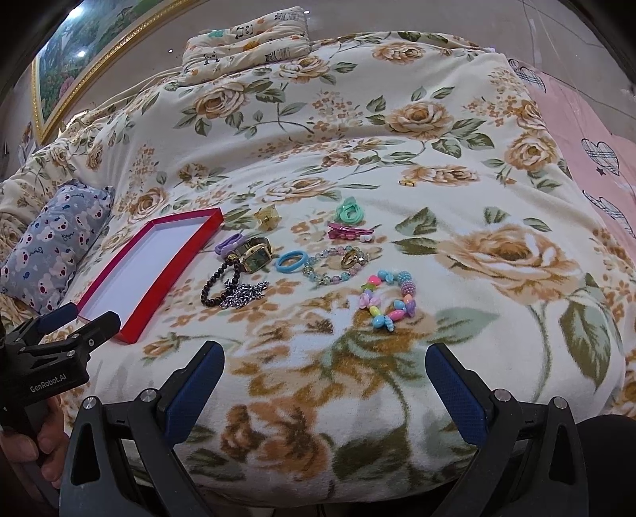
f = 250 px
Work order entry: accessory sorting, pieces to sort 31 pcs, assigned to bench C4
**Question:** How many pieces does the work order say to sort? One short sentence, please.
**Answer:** The work order says to sort 31 pcs.

**Question:** how far between the gold clip seen at (x=267, y=218) and the spot at pixel (x=349, y=430)
(Unit: centimetres) Reply in plain English.
**Answer:** Looks like 29.9 cm.

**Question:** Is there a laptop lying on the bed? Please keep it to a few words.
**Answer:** No, there isn't.

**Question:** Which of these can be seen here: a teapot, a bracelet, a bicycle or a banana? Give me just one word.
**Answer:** Bracelet

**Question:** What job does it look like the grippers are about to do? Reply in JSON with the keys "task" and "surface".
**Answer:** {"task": "putting the bracelets and other small accessories into the tray", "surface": "bed"}

**Question:** Report the depth difference of the spot at pixel (x=226, y=118) with respect to the spot at pixel (x=327, y=261). (Unit: centimetres) Reply in plain English.
**Answer:** Close to 28.8 cm.

**Question:** Depth to the gold clip seen at (x=267, y=218), please. (Unit: centimetres) Reply in plain English.
**Answer:** Somewhere near 34.9 cm.

**Question:** In this picture, how far from the camera is the gold watch seen at (x=256, y=254) (centimetres)? Reply in plain English.
**Answer:** Its depth is about 28.2 cm.

